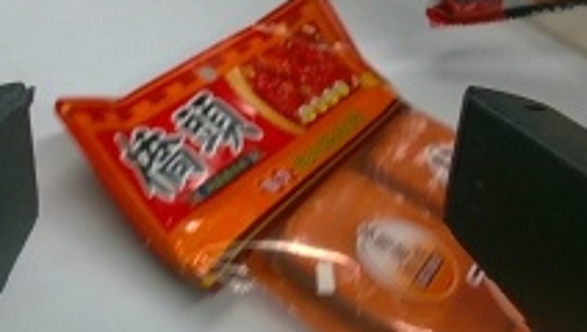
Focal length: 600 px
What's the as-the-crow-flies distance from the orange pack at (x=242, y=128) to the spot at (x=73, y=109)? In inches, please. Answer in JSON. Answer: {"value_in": 3.0}
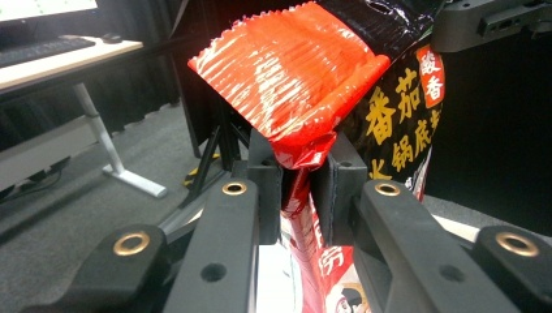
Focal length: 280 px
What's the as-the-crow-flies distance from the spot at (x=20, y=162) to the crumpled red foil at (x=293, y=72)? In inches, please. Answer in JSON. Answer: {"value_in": 64.4}
